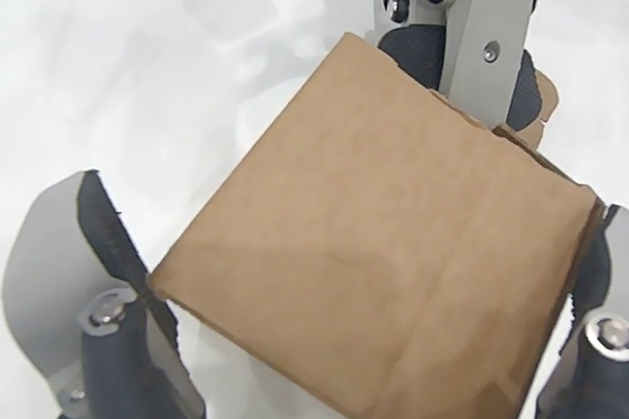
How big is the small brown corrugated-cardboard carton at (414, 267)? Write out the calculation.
Real span ≈ 8.2 cm
Edges: (246, 156), (540, 350)
Span in the image = √((540 - 246)² + (350 - 156)²) = 352 px
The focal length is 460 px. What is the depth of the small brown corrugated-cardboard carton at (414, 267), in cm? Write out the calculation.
Distance = focal length × real span / span in the image = 460 × 8.2 / 352 = 10.7 cm
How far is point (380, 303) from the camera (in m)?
0.100
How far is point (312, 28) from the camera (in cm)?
22.0
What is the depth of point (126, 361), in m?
0.073
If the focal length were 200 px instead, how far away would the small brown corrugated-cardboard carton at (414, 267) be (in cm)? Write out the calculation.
Distance = focal length × real span / span in the image = 200 × 8.2 / 352 = 4.7 cm
